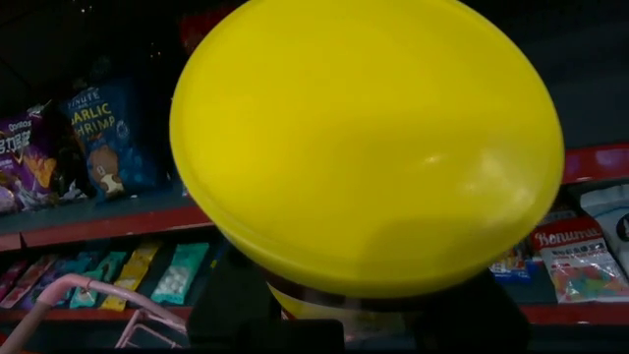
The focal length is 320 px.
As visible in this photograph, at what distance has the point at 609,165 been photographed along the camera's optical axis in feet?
1.158

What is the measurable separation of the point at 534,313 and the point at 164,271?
993 mm

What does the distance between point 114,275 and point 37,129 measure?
569 mm

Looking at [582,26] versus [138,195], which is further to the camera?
[138,195]

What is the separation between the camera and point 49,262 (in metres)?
1.225

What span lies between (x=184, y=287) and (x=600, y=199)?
1.046 m

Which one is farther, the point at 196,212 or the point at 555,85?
the point at 196,212

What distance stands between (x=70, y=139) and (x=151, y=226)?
34.3cm

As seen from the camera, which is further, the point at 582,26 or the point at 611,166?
the point at 582,26

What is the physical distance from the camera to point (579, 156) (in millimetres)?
360

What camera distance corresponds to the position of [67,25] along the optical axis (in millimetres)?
672

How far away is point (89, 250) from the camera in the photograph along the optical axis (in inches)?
46.62

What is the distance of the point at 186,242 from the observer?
3.403 feet

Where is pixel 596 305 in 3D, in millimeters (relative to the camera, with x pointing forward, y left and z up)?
(600, -525, -229)

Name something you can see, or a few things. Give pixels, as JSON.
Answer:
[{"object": "yellow-lidded can", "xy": [364, 138]}, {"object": "pink cart handle", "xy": [59, 294]}]

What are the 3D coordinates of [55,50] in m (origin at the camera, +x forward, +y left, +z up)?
(0.723, 0.605, 0.308)

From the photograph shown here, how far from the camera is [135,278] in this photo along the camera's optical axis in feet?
3.370

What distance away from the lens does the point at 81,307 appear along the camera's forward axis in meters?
1.017
